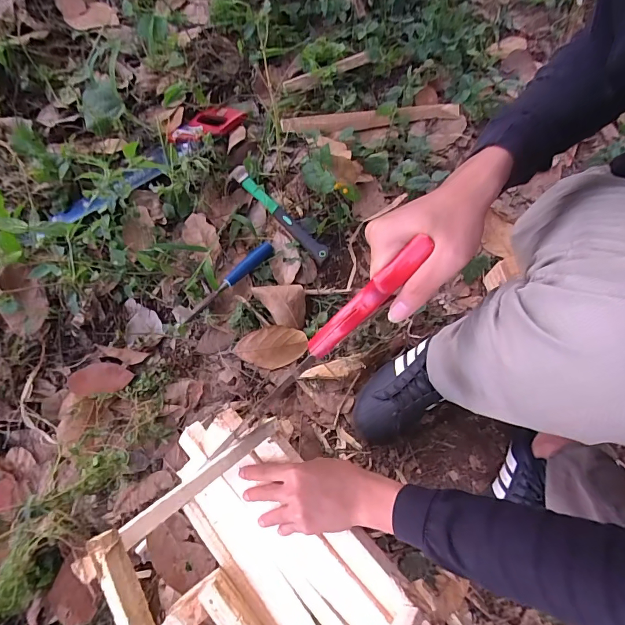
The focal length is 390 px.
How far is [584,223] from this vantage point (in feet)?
0.942

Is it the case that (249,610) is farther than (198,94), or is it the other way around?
(198,94)

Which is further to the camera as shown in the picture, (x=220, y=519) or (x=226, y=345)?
(x=226, y=345)

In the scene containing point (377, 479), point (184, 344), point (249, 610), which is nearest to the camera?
point (377, 479)

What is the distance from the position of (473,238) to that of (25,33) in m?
1.042

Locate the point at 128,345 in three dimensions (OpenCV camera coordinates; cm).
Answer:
(-31.9, 5.7, 67.4)

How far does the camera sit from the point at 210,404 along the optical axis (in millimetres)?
653

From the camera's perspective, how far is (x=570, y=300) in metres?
0.205

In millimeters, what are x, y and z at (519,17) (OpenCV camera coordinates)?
(456, -650, 855)

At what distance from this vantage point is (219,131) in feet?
2.522

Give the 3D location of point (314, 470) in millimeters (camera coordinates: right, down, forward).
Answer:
(2, 179, 440)

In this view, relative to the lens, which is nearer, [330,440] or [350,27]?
[330,440]

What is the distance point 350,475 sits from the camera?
43.5 centimetres

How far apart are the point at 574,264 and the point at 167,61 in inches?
33.69

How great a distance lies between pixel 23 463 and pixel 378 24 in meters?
1.023

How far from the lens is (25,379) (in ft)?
2.110

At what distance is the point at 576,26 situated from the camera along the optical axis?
816mm

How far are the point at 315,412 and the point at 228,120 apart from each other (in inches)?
23.86

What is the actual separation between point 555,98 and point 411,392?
42.0 centimetres

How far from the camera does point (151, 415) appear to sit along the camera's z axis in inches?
24.34

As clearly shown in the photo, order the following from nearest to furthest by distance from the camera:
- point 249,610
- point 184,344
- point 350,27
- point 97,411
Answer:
point 249,610, point 97,411, point 184,344, point 350,27

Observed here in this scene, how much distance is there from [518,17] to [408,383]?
85.4 cm

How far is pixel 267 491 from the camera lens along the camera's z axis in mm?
465
